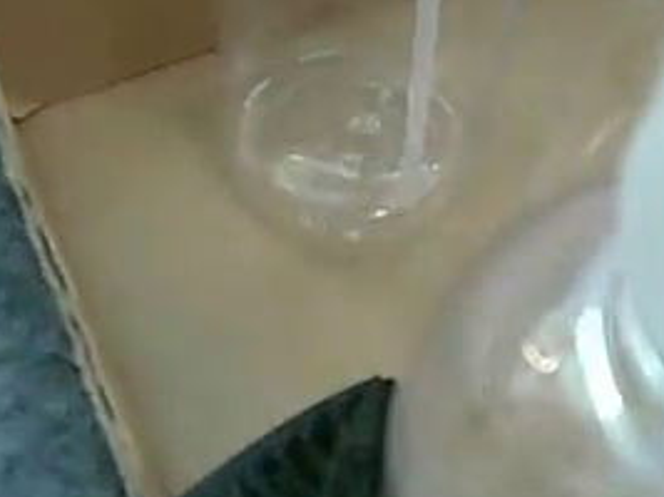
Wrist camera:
Let me know whether point column 230, row 6 is farther from the camera than 300 mm.
No.
Distance from point column 334, row 388 to the box floor located at column 202, row 272? Reply in plain English.
27 mm or so.
Could you estimate how far point column 366, row 259 is from the camera? Reply in plain English.
It's about 176 mm away.
need distance point column 38, row 403 to point column 160, row 453
Reply in plain English.
19 mm or so.
So is the box floor located at column 202, row 272 further from the camera than 320 mm, would you say?
No.
So how far away from us is point column 38, row 403 in this picture? Reply in plain English.
Point column 38, row 403 sits about 163 mm away.
